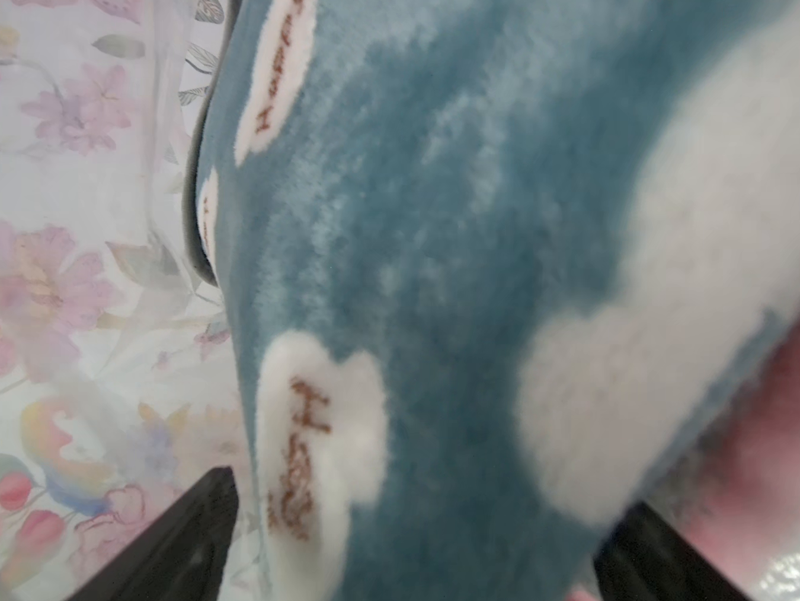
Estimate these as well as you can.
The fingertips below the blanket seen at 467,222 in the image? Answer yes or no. yes
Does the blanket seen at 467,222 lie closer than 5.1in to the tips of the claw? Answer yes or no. yes
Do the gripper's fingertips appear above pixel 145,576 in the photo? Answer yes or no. yes
